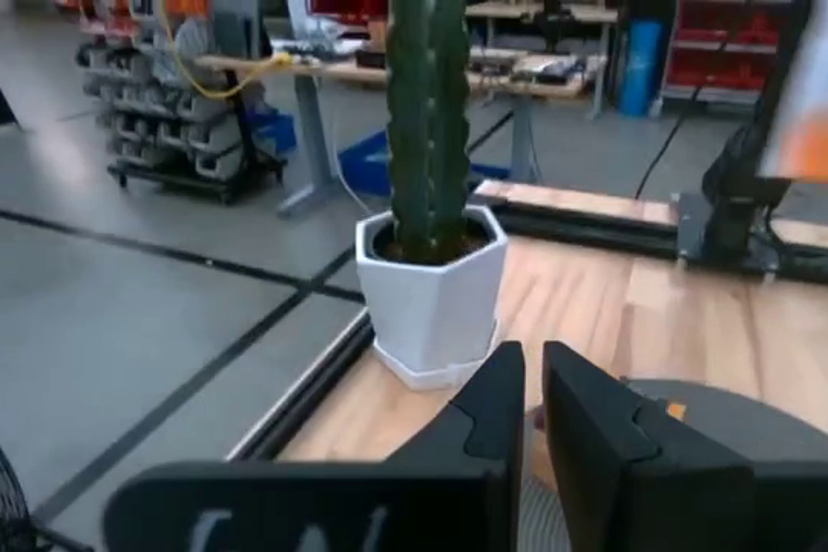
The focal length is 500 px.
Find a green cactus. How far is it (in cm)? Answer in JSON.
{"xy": [428, 43], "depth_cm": 33.4}
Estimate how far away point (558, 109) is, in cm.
442.3
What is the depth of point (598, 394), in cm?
7.8
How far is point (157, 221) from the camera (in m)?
2.633
